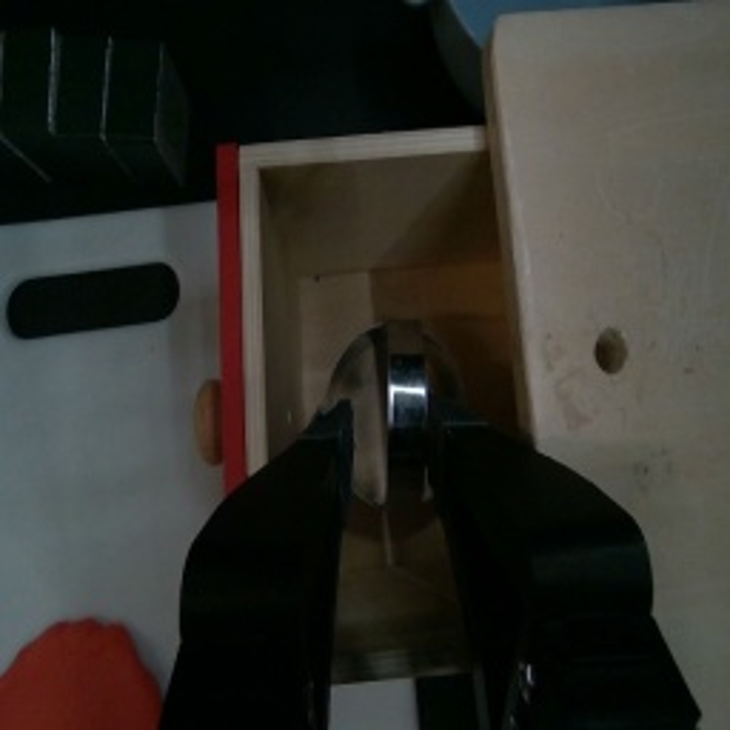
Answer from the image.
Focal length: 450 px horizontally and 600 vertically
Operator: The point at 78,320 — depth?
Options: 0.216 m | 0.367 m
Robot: 0.216 m
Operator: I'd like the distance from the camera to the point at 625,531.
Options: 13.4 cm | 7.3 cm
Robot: 7.3 cm
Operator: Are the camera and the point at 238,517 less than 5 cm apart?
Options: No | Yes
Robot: No
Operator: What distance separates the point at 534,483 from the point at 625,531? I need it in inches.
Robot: 0.7 in
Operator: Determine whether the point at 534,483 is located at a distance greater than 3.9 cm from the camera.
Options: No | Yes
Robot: Yes
